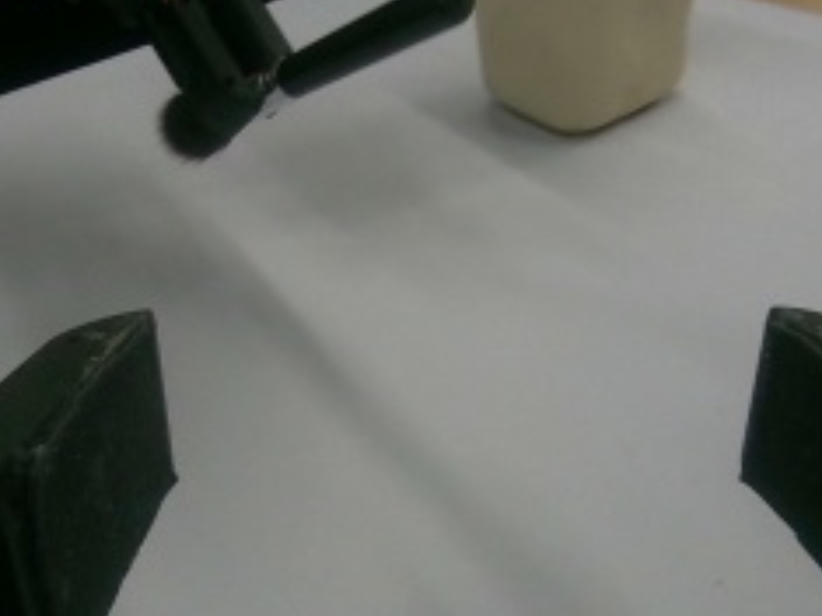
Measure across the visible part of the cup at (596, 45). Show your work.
Real span ≈ 9.4 cm
Edge pixels: (480, 45), (683, 45)
Span in the image = 683 − 480 = 203 px
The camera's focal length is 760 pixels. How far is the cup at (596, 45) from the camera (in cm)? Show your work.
Distance = focal length × real span / span in the image = 760 × 9.4 / 203 = 35.2 cm
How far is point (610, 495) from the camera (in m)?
0.217
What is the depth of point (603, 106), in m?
0.350
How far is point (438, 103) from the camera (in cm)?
41.3
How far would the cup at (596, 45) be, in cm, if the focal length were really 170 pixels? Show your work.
Distance = focal length × real span / span in the image = 170 × 9.4 / 203 = 7.9 cm
